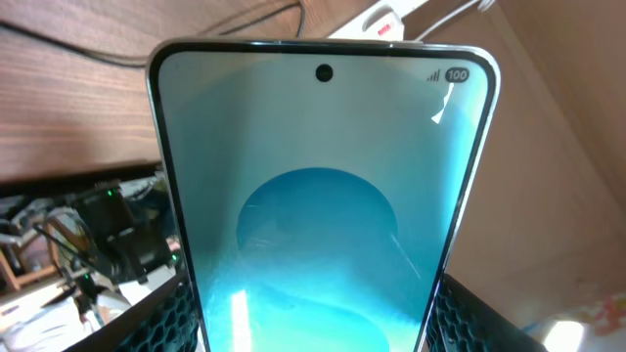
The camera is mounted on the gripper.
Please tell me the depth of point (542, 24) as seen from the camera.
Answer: 65.2 centimeters
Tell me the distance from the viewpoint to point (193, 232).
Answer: 8.3 centimeters
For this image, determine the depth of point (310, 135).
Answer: 7.2 centimeters
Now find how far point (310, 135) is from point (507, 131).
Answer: 87.0 centimeters
